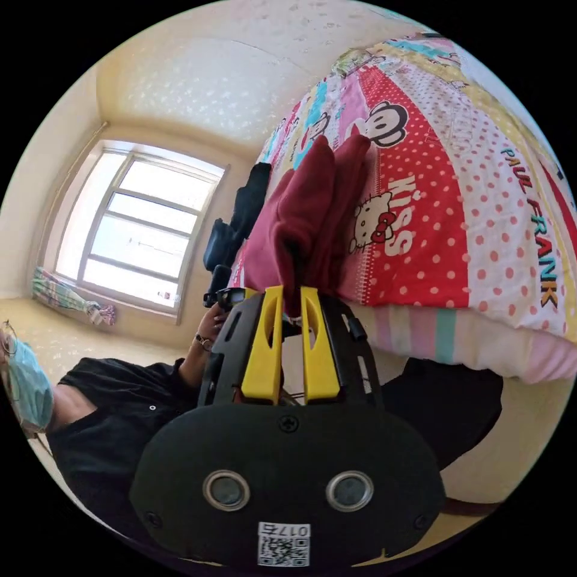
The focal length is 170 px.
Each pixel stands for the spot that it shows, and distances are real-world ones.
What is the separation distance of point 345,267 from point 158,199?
7.053 ft

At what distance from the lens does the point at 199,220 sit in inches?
61.32

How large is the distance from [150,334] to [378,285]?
1.898 m

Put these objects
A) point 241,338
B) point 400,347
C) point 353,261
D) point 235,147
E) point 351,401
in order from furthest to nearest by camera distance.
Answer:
point 235,147 → point 353,261 → point 400,347 → point 241,338 → point 351,401

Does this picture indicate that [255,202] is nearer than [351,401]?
No

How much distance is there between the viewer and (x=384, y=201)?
166 mm

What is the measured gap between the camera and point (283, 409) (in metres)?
0.048

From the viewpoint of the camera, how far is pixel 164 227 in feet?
4.683

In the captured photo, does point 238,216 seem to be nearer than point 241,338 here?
No

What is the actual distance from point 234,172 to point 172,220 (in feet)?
2.870

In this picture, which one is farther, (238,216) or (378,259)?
(238,216)

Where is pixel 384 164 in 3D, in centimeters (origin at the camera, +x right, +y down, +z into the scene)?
(13.7, -18.6, 17.6)

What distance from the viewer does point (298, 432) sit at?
0.042 meters

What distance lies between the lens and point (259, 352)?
2.89 inches

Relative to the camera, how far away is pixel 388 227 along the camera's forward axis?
0.158m

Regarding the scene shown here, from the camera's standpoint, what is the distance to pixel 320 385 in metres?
0.061

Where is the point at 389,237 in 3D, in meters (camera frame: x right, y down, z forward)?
(0.107, -0.061, 0.156)

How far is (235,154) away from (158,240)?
1.323 meters

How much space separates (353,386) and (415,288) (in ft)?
0.365

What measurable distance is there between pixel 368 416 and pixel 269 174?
3.089ft

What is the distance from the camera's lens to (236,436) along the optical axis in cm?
4.0

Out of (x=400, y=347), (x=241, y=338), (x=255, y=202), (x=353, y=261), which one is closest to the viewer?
(x=241, y=338)

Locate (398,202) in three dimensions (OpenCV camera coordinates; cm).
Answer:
(12.3, -10.3, 15.0)
